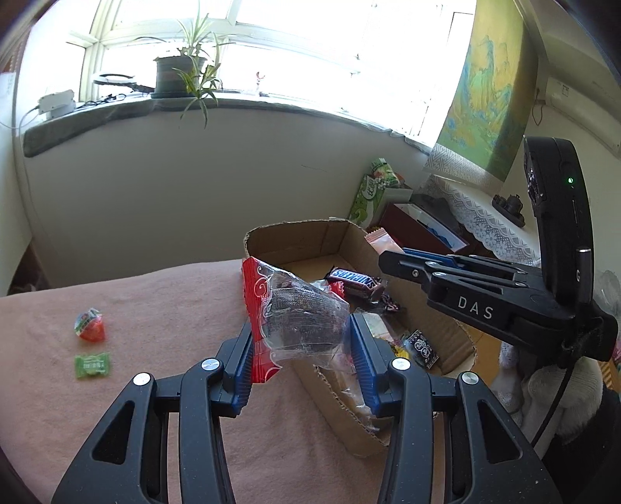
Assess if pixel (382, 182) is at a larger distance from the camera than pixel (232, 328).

yes

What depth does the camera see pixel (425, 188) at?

approx. 106.3 cm

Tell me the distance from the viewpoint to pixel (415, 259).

approx. 15.5 cm

